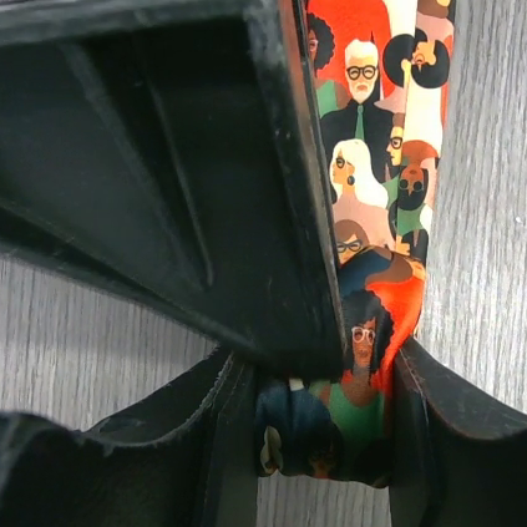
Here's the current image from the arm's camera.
The side-to-side move that centers the gripper on the fabric seen at column 380, row 29 is 16mm right.
The z-distance from the camera to the fabric seen at column 380, row 29 is 125mm.
